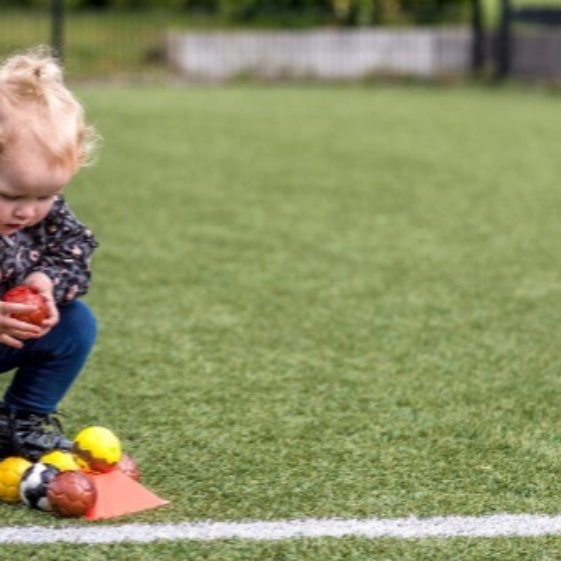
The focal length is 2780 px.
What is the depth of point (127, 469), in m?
4.829
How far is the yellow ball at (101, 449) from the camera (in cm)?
480.7
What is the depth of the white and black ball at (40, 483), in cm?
460.5
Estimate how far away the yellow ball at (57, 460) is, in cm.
483.4
